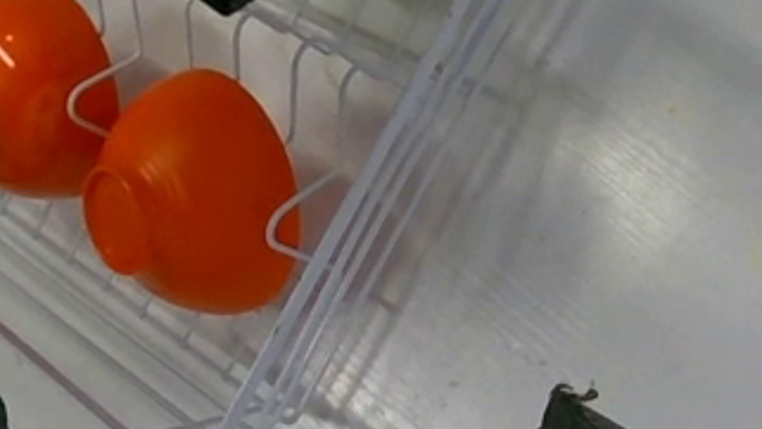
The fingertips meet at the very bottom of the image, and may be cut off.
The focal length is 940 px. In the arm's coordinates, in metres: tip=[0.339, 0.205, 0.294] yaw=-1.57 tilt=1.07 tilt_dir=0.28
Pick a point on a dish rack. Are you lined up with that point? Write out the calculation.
Dish rack: at (388, 48)
Spot straight below the gripper: (595, 420)
Offset right in the picture ~ -0.091 m
Offset up in the picture ~ 0.180 m
Picture right, in the arm's axes = (cos(yaw), sin(yaw)) = (cos(-1.57), sin(-1.57)) = (0.001, -1.000)
Picture up, in the arm's axes = (-sin(yaw), cos(yaw)) = (1.000, 0.001)
Move = offset right * picture right + offset up * picture up = -0.091 * (0.001, -1.000) + 0.180 * (1.000, 0.001) = (0.180, 0.091) m
New position = tip + move = (0.339, 0.205) + (0.180, 0.091) = (0.519, 0.296) m
Distance to move = sqrt(0.180**2 + 0.091**2) = 0.202 m
Lined up (within 0.02 m)? 0.202 >= 0.02, so no
